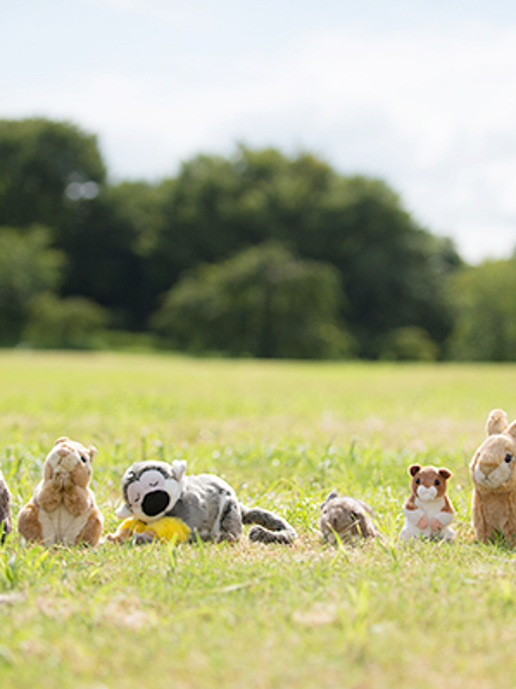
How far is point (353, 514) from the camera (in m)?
3.535
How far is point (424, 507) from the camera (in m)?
3.465
